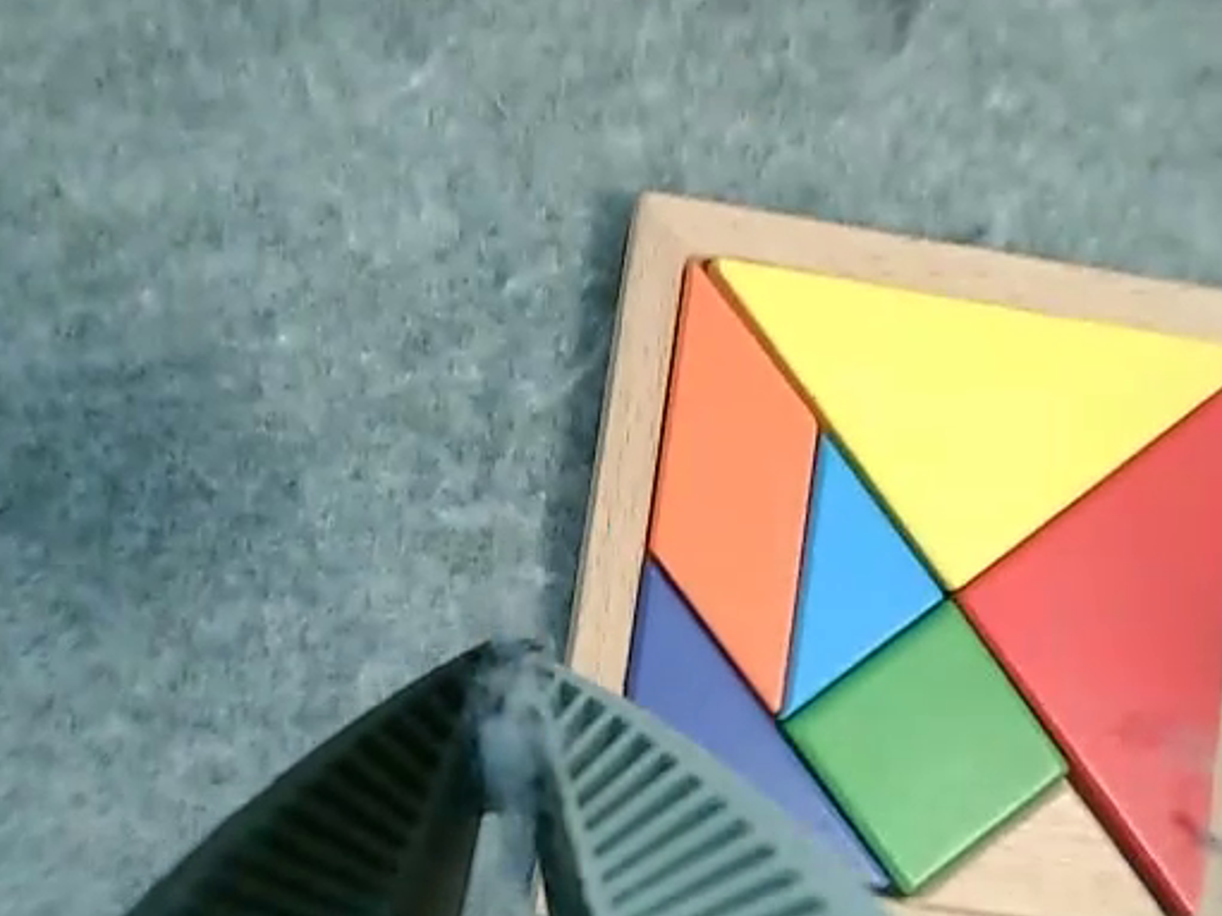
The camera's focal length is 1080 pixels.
(1) From the viewpoint of someone facing the lens, which side is the blue triangle at (x=866, y=584) on when compared to the red triangle at (x=1106, y=615), left or right?
Solution: right
(2) Measured horizontally, which is nearer the left border of the photo: the blue triangle at (x=866, y=584) or the red triangle at (x=1106, y=615)?
Solution: the blue triangle
(3) If this image were a map with north pointing down, which of the green square or the blue triangle at (x=866, y=584) would lie further north?
Solution: the green square
(4) Cutting away the image from the top down, is the green square gone before the blue triangle at (x=866, y=584)?
Solution: no
